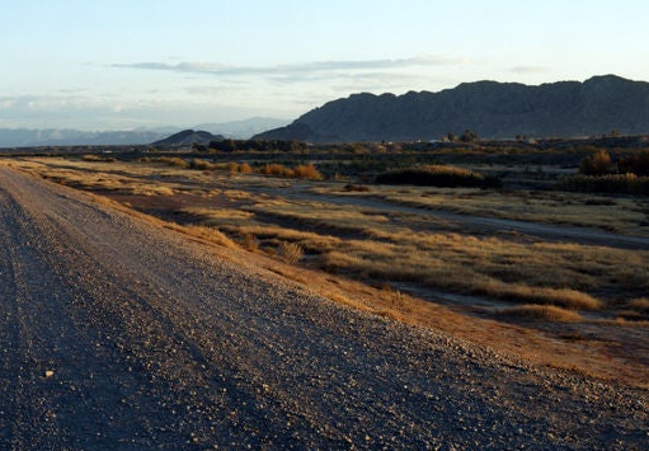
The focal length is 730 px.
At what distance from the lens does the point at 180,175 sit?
256 feet

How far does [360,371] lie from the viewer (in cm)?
893

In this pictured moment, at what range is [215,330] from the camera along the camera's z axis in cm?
1048

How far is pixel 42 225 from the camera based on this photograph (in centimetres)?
2207

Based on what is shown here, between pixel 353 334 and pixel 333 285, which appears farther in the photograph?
pixel 333 285

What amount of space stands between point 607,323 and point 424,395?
9.78m

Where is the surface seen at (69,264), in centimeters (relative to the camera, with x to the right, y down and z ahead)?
(-537, 83, 1524)

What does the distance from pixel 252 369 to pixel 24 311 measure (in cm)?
446

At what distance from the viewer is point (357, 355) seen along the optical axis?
9738 millimetres

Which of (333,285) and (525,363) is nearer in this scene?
(525,363)

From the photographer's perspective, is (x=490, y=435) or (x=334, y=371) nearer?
(x=490, y=435)

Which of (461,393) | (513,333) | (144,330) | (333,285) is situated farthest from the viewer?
(333,285)

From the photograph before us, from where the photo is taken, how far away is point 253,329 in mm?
10776

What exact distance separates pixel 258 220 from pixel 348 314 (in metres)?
24.9

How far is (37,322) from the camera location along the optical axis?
10535mm

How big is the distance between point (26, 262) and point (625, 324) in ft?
43.1

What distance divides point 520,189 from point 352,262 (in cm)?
4064

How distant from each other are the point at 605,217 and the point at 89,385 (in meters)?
34.4

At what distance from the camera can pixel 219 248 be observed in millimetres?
22376

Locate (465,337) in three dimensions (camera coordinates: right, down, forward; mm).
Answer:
(2568, 2036, 13373)

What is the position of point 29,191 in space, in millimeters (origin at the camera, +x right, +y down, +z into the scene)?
(-15657, -1818, 38339)

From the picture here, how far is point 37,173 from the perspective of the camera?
72.2 m

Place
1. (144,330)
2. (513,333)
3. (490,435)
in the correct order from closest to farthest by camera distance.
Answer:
(490,435), (144,330), (513,333)
